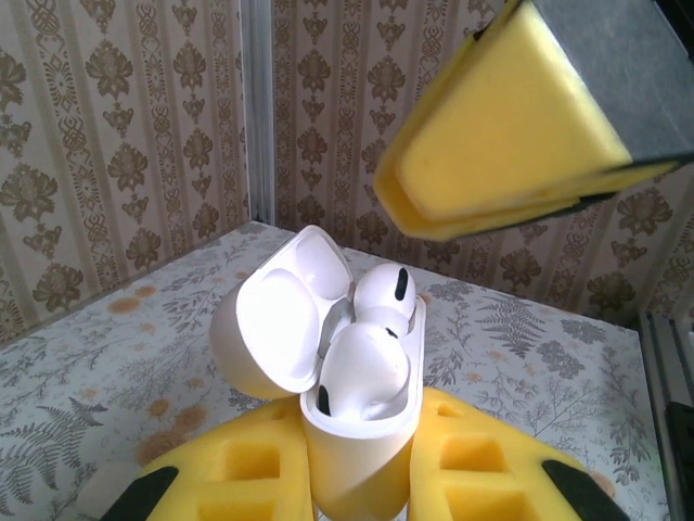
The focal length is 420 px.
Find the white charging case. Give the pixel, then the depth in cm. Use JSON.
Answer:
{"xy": [362, 444], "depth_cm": 6.5}

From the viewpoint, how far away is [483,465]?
0.069 m

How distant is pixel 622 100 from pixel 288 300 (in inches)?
2.88

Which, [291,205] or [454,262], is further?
[291,205]

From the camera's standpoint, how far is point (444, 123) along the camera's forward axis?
0.082m

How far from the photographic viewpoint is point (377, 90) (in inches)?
28.19

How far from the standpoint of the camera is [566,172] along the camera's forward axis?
0.256 feet

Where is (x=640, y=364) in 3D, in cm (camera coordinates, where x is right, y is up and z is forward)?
(38.0, -13.5, 54.9)

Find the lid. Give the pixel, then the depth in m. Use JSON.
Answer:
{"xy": [270, 331], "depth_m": 0.070}

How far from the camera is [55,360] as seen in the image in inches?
19.23

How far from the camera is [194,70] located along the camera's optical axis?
690 mm

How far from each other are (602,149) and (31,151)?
2.055 ft

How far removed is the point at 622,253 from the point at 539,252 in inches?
4.65

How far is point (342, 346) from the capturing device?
7.1cm

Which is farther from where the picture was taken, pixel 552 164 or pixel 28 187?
pixel 28 187

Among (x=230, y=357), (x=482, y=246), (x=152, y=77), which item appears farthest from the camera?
(x=482, y=246)

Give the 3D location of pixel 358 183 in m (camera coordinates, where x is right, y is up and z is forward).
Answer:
(0.015, 0.147, 0.806)

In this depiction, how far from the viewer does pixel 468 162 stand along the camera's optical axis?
3.25 inches

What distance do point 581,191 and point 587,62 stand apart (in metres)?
0.025
